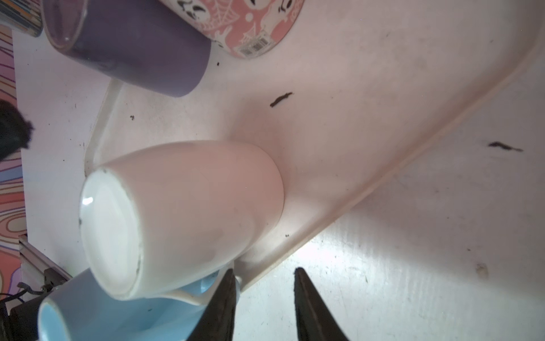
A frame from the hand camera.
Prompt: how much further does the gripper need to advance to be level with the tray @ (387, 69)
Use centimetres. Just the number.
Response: 6

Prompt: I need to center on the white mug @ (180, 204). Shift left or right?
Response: left

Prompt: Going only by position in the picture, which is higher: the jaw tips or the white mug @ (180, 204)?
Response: the white mug @ (180, 204)

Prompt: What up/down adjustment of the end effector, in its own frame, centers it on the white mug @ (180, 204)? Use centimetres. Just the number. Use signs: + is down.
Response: -4

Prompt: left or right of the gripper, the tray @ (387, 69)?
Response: right

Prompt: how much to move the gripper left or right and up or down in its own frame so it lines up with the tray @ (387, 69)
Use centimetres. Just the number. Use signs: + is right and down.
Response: 8, -9

